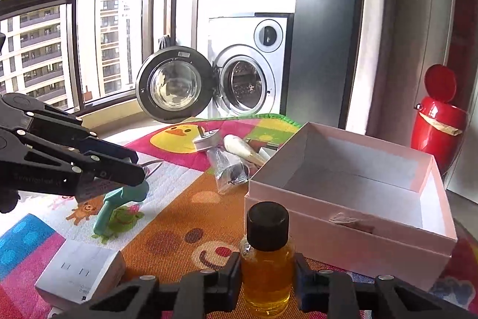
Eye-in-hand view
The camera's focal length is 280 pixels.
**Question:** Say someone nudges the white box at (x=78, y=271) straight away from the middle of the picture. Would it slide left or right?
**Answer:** left

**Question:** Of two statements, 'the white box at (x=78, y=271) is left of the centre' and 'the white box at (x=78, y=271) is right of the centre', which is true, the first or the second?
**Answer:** the first

